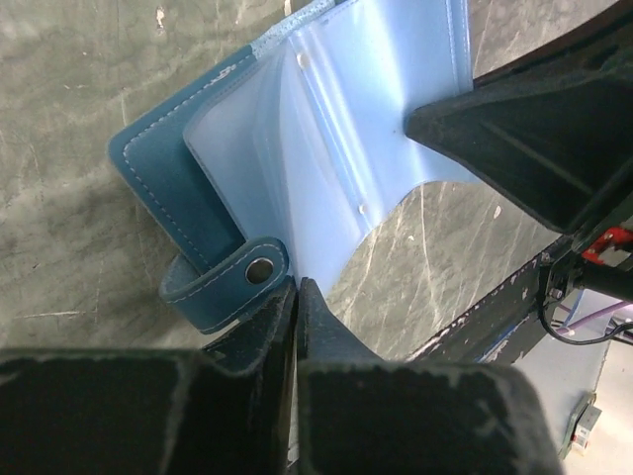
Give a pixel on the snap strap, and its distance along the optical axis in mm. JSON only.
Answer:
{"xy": [232, 282], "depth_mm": 113}

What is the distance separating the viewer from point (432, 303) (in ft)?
0.881

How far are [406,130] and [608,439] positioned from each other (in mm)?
1013

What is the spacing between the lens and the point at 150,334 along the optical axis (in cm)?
14.3

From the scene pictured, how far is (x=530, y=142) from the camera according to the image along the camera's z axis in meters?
0.141

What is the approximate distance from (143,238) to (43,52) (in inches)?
2.34

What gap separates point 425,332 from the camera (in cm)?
27.4

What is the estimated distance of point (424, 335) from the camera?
0.274m

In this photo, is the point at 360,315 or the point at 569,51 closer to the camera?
the point at 569,51

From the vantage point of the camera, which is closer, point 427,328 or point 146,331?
point 146,331

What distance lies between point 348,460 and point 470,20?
241mm

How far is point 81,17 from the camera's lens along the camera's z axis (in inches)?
4.12

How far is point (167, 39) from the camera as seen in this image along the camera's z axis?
0.391 ft

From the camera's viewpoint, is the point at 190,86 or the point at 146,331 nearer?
the point at 190,86

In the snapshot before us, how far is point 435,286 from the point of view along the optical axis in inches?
10.42

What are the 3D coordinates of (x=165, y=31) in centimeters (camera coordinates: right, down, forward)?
(-4.6, -6.5, 11.8)

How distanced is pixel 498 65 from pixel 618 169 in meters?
0.145

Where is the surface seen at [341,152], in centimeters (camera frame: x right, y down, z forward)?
(1.1, -3.6, 16.2)
